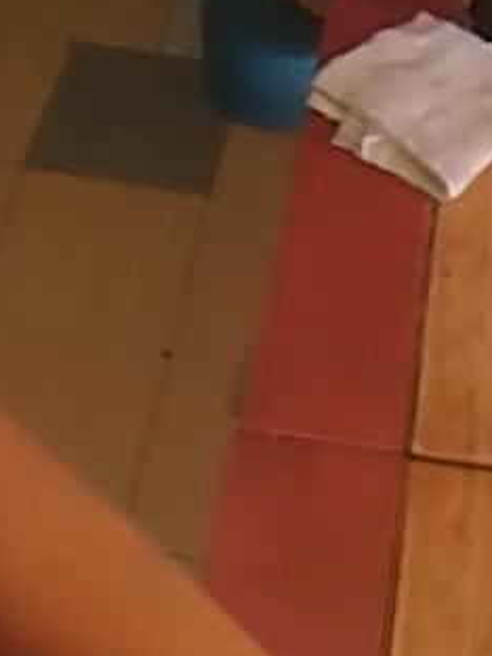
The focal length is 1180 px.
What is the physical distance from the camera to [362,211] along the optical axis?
77.1 centimetres

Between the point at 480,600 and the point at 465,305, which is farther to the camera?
the point at 465,305

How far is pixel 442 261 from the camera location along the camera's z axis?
0.751 m

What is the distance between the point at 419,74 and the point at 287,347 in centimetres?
22.3

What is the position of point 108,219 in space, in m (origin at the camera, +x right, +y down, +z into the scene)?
(-0.198, -0.158, 1.724)

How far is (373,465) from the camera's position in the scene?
673 millimetres

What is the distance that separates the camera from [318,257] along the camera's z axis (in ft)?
2.481

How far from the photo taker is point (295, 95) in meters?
1.770

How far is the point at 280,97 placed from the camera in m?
1.782

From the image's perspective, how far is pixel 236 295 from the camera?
5.240ft

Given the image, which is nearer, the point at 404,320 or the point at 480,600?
the point at 480,600

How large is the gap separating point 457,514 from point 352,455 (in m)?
0.068

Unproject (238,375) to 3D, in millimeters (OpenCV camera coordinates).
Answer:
(-9, 63, 1605)

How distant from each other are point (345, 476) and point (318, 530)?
0.111ft

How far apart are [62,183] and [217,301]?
0.326 metres

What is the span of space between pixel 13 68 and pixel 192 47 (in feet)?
1.269

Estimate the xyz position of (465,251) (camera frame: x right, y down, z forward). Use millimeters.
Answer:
(142, -50, 753)

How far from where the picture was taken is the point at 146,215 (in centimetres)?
170.2

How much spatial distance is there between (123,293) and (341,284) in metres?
0.972

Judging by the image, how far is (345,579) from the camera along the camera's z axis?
25.77 inches
